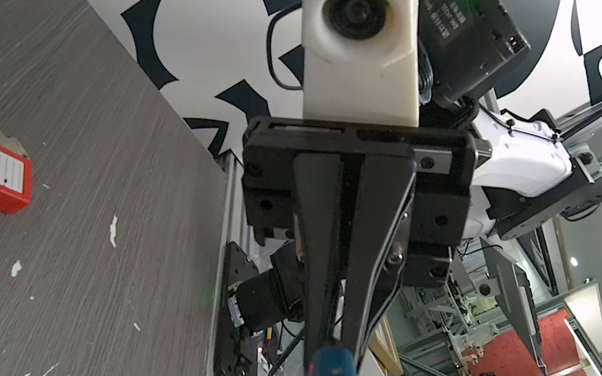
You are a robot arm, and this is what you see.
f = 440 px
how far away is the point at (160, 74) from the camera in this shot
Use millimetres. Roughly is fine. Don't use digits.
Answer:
seven hundred fifteen millimetres
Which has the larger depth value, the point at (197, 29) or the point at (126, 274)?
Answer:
the point at (197, 29)
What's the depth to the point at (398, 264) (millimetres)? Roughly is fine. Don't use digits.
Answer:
one hundred eighty-seven millimetres
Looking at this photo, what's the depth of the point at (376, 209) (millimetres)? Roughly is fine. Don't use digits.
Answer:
one hundred fifty-seven millimetres
